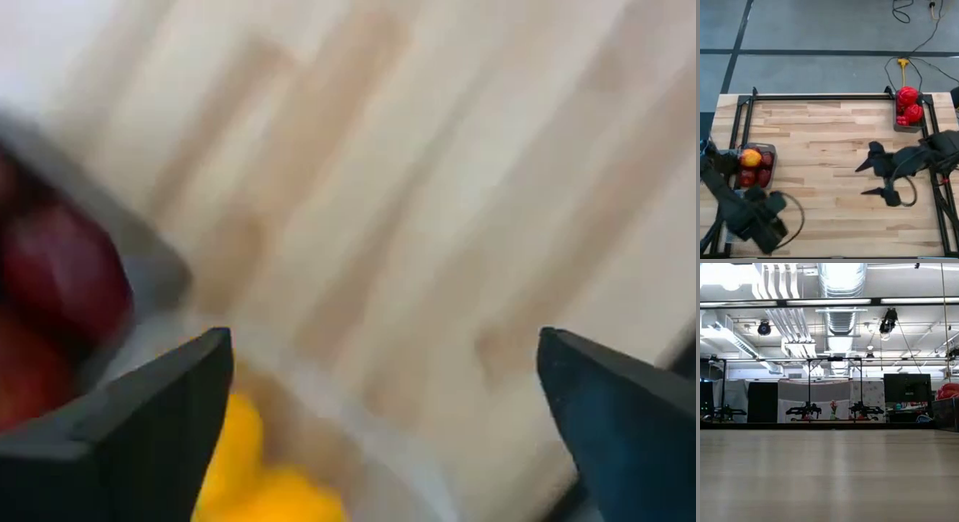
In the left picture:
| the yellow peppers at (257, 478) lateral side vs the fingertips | left |
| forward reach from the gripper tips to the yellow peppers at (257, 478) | 4.2 inches |
